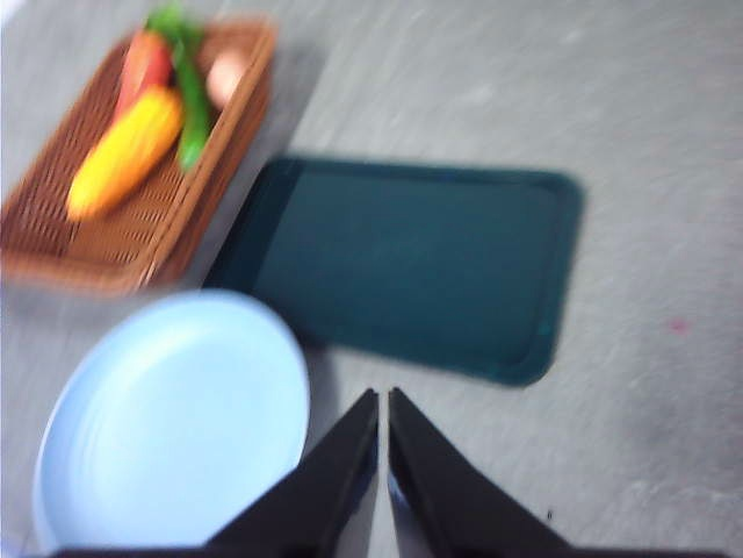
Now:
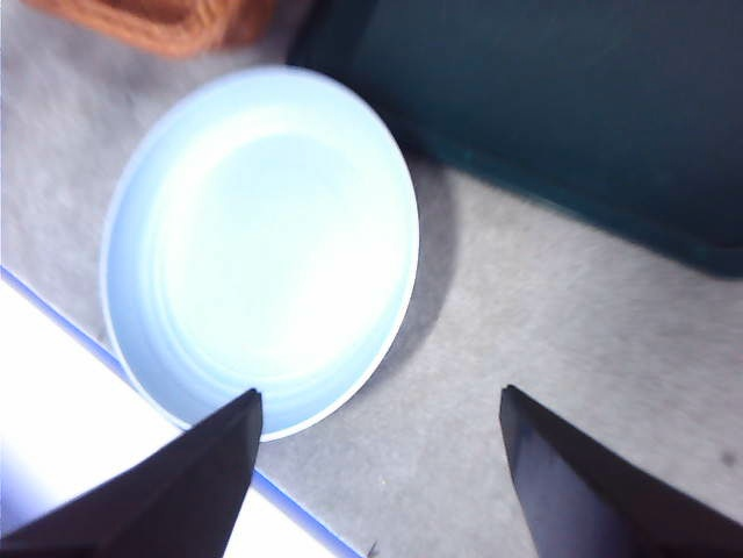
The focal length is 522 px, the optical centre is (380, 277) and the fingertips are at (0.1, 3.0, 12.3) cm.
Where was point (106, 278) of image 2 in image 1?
[42, 475]
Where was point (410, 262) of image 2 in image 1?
[302, 418]
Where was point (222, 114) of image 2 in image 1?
[149, 330]
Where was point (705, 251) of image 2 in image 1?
[498, 371]
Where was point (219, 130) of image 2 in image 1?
[146, 344]
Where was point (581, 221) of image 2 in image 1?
[419, 368]
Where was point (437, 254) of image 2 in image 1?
[323, 408]
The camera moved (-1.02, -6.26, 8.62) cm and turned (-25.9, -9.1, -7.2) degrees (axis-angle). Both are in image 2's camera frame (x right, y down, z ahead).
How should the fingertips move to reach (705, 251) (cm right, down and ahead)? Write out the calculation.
In image 1: (498, 371)
Lens distortion: small
Without the rotation = (498, 371) rotated by (25.9, 9.1, 7.2) degrees = (595, 150)
Shift in x = 595 − 705 = -110 px
Pixels from centre = 595 − 380 = 215 px
Depth = (focal length × move right − pixels from centre × move ahead) / shift = (522 × (-1.02) − 215 × 8.62) / (-110) = (-532.44 − 1853.3) / (-110) = -2385.74 / (-110) = 21.7 cm
Right of the camera ≈ 13.4 cm
Down from the camera ≈ -1.1 cm
Offset = (right, down, depth) − fingertips = (13.4, -1.1, 21.7) − (0.1, 3.0, 12.3) = (13.3, -4.1, 9.4) cm
Between the fingers? no
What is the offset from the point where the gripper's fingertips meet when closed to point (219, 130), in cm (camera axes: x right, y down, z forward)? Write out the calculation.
In image 1: (146, 344)
Lens distortion: small
Without the rotation = (146, 344) rotated by (25.9, 9.1, 7.2) degrees = (239, 79)
Shift in y = 79 − 130 = -51 px
Pixels from centre = 79 − 277 = -198 px
Depth = (focal length × move down − pixels from centre × move ahead) / shift = (522 × (-6.26) − (-198) × 8.62) / (-51) = (-3267.72 − (-1706.76)) / (-51) = -1560.96 / (-51) = 30.6 cm
Right of the camera = (x − centre x) × depth / focal length = (219 − 380) × 30.6 / 522 = -9.4 cm
Down from the camera = (y − centre y) × depth / focal length = (130 − 277) × 30.6 / 522 = -8.6 cm
Offset = (right, down, depth) − fingertips = (-9.4, -8.6, 30.6) − (0.1, 3.0, 12.3) = (-9.5, -11.6, 18.3) cm
Between the fingers? no
